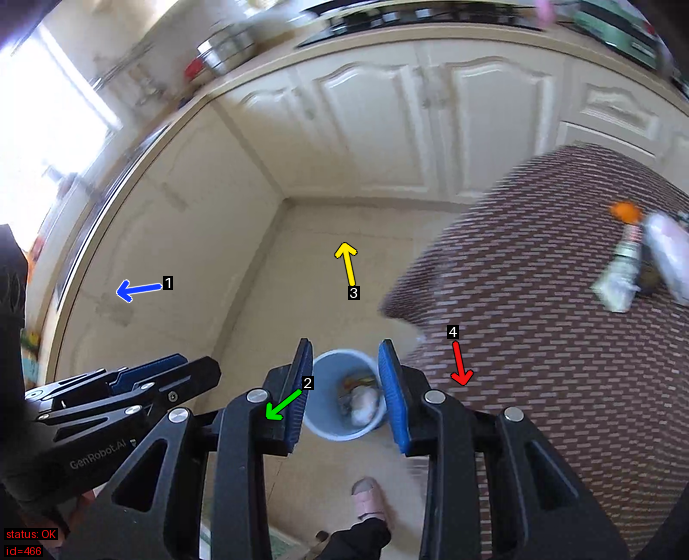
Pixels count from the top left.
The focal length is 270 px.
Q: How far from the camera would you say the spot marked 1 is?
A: 0.636 m
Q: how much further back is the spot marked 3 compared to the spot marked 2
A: 1.114 m
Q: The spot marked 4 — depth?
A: 0.179 m
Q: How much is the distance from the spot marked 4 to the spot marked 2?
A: 0.162 m
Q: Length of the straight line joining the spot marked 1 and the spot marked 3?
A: 0.938 m
